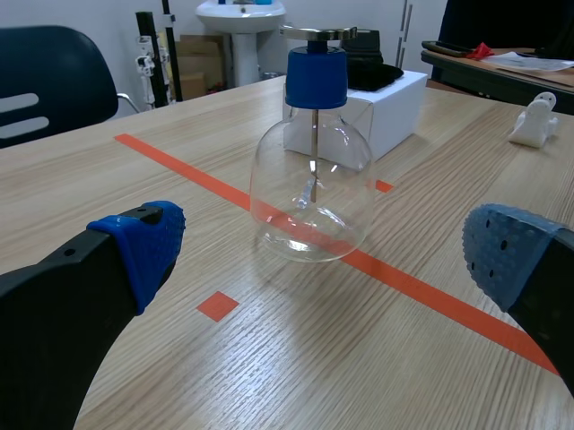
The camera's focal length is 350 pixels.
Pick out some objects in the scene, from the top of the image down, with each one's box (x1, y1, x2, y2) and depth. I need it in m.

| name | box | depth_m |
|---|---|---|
| white pedestal sink | [196, 0, 285, 86] | 2.142 |
| black plastic object | [162, 0, 183, 102] | 1.446 |
| black plastic object | [135, 12, 169, 108] | 1.680 |
| black plastic object | [0, 26, 118, 148] | 0.830 |
| cardboard box | [176, 35, 225, 89] | 2.444 |
| white paper | [482, 52, 574, 72] | 0.833 |
| white box | [322, 71, 427, 164] | 0.380 |
| cardboard box | [180, 72, 206, 100] | 2.319 |
| white ghost figurine | [509, 92, 558, 148] | 0.444 |

